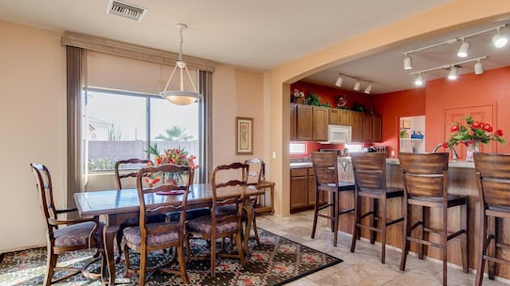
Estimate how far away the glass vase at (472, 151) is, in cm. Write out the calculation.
Edges: (472, 142), (472, 161)
Actual span ≈ 21.0 cm
Span in pixels = 161 - 142 = 19 px
Focal length ≈ 270 px
Depth = focal length · actual span / span in pixels = 270 · 21.0 / 19 = 298.4 cm
